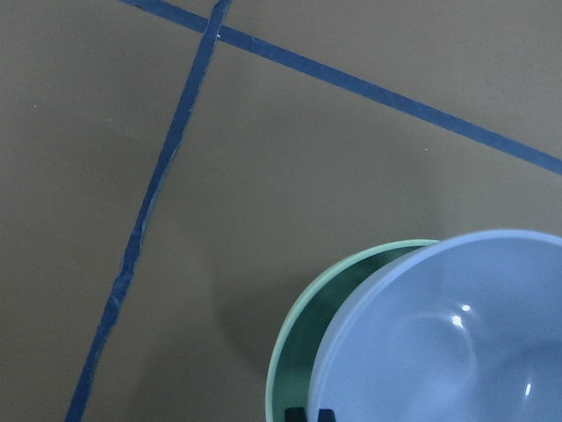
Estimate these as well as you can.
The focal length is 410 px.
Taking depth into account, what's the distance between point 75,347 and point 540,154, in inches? About 13.0 inches.
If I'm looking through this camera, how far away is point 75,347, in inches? About 10.0 inches.
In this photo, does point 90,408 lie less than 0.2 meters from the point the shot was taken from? No.
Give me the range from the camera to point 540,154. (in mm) About 278 millimeters.
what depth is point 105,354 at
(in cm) About 25.5 centimeters.
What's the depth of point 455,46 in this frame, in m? About 0.271 meters.
